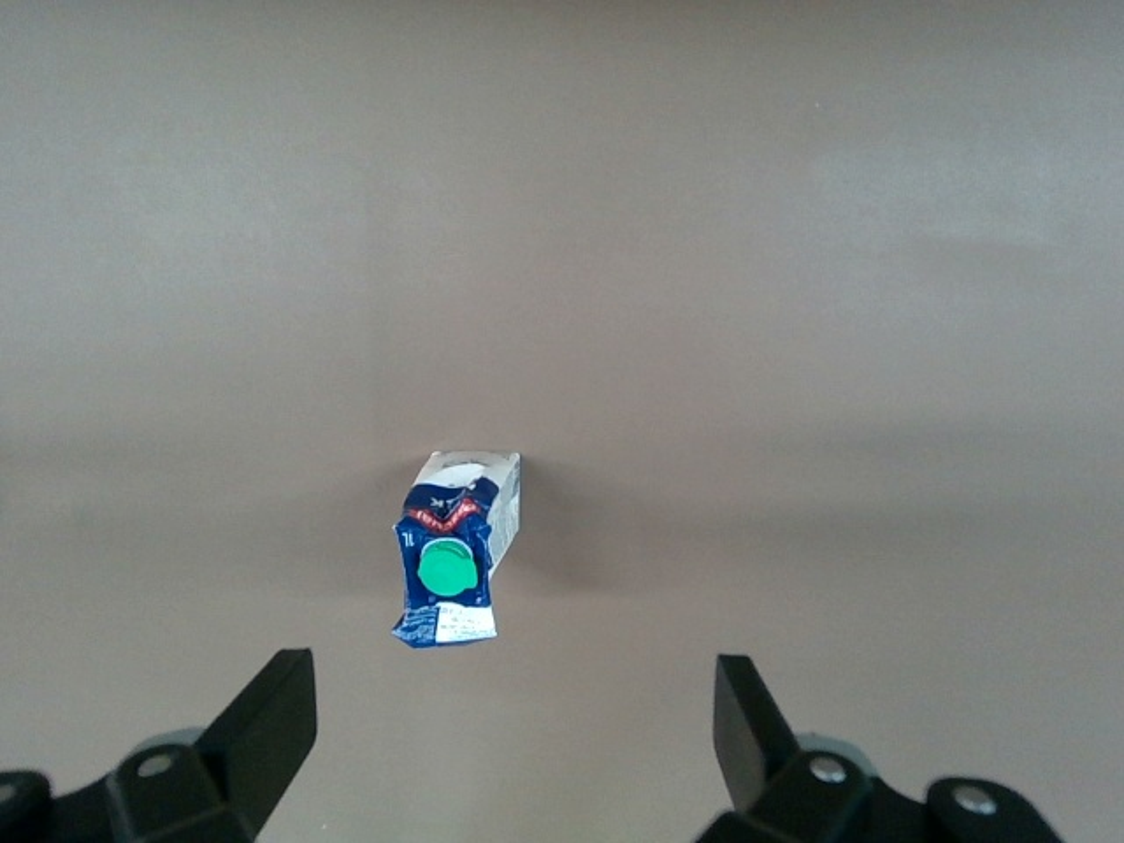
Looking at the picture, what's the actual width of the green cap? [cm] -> 3.2
